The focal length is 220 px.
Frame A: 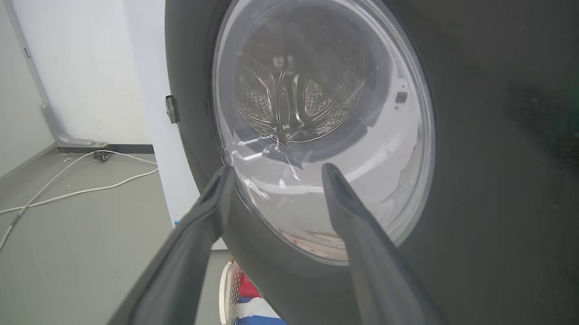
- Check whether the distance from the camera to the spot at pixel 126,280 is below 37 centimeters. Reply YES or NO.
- NO.
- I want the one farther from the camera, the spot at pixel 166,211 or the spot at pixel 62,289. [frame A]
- The spot at pixel 166,211.
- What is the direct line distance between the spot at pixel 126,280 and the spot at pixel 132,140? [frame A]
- About 71.0 centimeters.
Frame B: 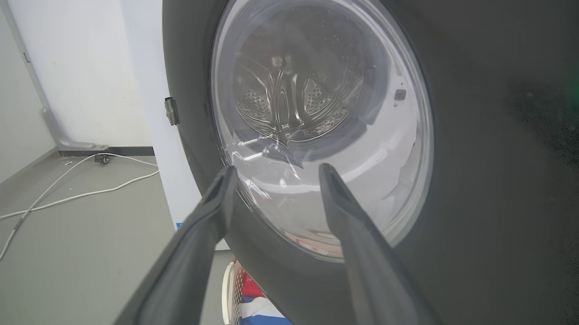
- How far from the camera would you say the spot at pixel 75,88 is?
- About 89.2 centimeters.
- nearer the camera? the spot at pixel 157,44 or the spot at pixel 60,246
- The spot at pixel 157,44.
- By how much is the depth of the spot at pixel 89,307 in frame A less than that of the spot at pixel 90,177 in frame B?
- 43.1 centimeters.
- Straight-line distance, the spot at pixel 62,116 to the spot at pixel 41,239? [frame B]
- About 57.1 centimeters.
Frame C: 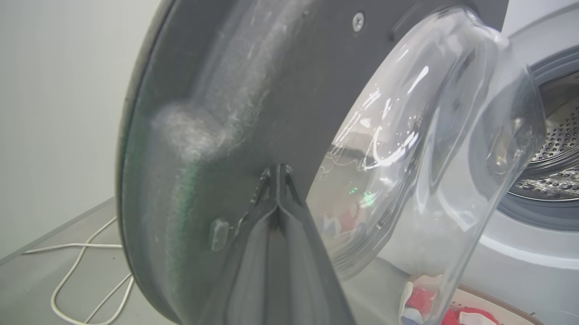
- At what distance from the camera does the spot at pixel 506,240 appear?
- About 44.9 centimeters.
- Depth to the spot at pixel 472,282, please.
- About 52.1 centimeters.
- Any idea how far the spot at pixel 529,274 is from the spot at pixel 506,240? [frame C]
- About 9.2 centimeters.
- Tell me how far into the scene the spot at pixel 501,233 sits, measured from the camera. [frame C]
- About 45.1 centimeters.
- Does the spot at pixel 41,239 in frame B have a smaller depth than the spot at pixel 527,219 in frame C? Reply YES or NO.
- NO.
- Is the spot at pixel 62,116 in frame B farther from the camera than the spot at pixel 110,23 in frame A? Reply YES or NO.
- YES.
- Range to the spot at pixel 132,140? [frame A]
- About 105.6 centimeters.
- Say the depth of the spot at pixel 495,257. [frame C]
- About 46.5 centimeters.
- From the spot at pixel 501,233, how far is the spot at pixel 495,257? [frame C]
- About 6.2 centimeters.
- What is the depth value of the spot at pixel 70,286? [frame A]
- About 53.2 centimeters.
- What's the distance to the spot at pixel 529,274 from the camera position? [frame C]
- About 44.0 centimeters.
